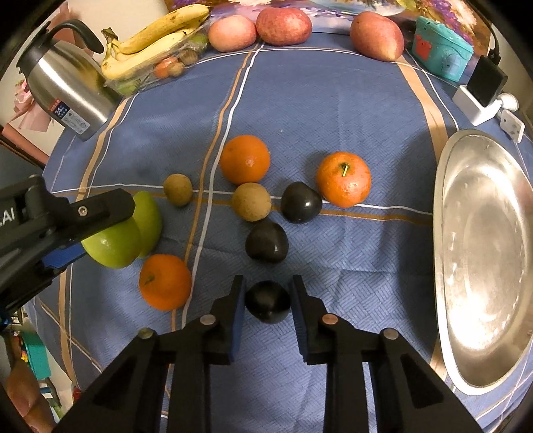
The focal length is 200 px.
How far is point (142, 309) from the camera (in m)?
0.141
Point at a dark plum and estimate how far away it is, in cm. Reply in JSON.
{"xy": [267, 301], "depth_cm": 10.8}
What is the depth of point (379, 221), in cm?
12.4
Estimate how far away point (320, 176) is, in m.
0.120
